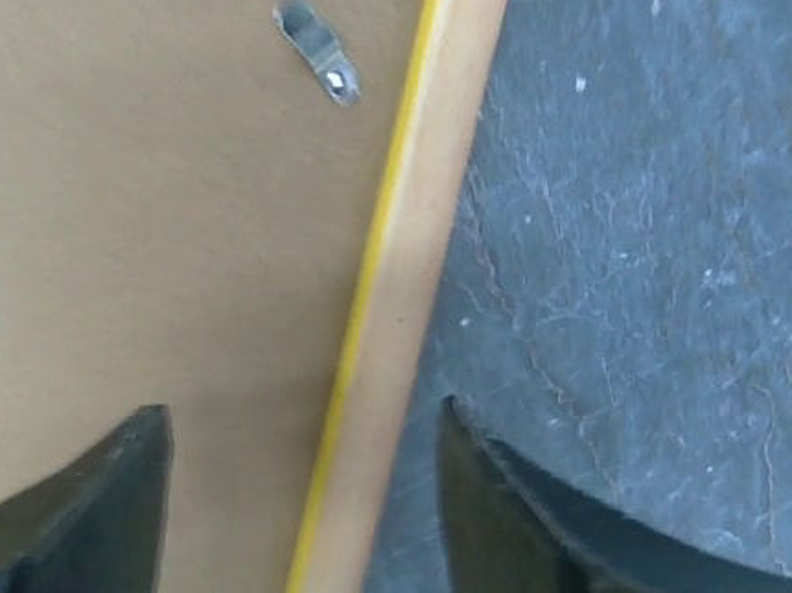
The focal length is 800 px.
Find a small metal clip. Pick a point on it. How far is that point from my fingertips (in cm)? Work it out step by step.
Where the fingertips would meet: at (302, 420), depth ≈ 15.0 cm
Small metal clip: at (301, 24), depth ≈ 16.6 cm
Forward = object depth - fingertip depth = 16.6 - 15.0 = 1.6 cm
Right of the fingertips ≈ 0.0 cm
Down from the fingertips ≈ -8.0 cm
Distance = √(forward² + right² + down²) = √(1.6² + 0.0² + (-8.0)²) = 8.2 cm
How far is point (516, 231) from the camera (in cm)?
19.5
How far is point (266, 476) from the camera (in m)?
0.19
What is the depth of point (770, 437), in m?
0.23
